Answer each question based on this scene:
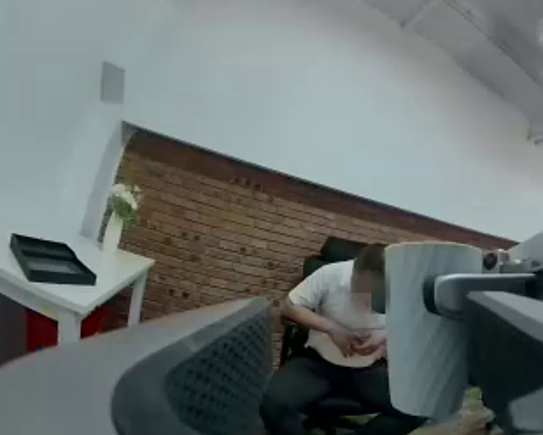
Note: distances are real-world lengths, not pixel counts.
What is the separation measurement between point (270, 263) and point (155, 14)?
1583 mm

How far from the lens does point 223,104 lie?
5.011 ft

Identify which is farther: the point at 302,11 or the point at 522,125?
the point at 522,125

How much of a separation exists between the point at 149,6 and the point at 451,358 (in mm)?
1875

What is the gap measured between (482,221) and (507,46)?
1672 millimetres

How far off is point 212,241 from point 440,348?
61.84 inches

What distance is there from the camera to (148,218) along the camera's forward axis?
5.226 ft

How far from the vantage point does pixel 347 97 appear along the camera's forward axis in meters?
1.63

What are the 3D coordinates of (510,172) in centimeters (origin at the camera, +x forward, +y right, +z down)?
(189.5, 234.9, -38.9)

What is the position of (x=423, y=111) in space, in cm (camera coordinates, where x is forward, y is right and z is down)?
(172.3, 115.1, -83.5)

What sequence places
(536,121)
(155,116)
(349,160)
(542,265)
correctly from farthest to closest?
(536,121)
(349,160)
(155,116)
(542,265)

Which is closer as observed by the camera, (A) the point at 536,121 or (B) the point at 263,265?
(B) the point at 263,265

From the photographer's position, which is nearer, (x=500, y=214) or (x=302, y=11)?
(x=302, y=11)

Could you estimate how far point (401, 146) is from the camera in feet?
5.56

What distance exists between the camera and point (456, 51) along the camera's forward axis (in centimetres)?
168.8

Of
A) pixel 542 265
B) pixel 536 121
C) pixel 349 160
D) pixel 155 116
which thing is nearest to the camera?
pixel 542 265

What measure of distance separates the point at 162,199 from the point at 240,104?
2.330 ft

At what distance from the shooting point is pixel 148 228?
1594 millimetres

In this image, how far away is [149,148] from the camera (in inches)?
62.38

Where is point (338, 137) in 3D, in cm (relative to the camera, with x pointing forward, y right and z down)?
(163.0, 41.7, -51.7)

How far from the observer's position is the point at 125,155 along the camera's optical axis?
1567mm

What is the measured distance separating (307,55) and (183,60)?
2.593 ft

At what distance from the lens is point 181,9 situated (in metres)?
1.46
